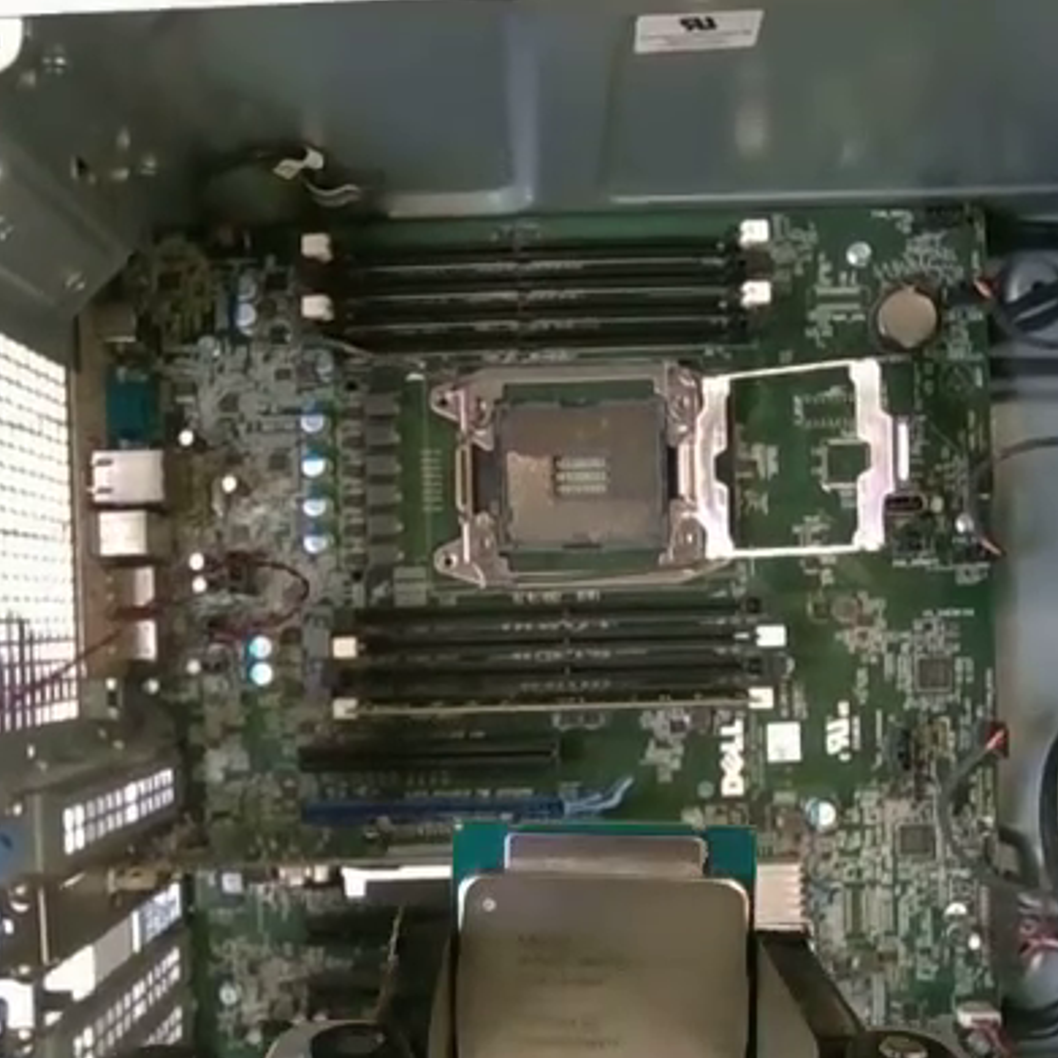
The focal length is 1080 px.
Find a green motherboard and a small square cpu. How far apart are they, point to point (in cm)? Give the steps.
Green motherboard: pixel (568, 514), depth ≈ 37.2 cm
Small square cpu: pixel (600, 994), depth ≈ 15.8 cm
Gap in the image plane ≈ 9.6 cm
Depth gap = 37.2 - 15.8 = 21.4 cm
Straight-line distance = √(gap in the image plane² + depth gap²) = √(9.6² + 21.4²) = 23.5 cm
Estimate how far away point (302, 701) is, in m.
0.376
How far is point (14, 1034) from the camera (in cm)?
26.9
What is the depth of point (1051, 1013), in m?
0.377
